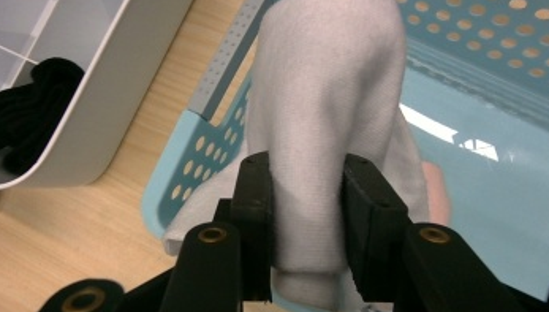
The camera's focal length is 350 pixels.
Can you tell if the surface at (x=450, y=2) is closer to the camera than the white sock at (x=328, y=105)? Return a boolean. false
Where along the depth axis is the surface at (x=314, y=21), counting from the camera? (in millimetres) 91 mm
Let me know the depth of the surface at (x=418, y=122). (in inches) 10.0 in
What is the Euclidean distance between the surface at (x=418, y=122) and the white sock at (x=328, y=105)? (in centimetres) 18.9 cm
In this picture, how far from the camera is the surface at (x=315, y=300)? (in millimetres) 92 mm
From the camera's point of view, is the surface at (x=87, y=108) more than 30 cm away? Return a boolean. false
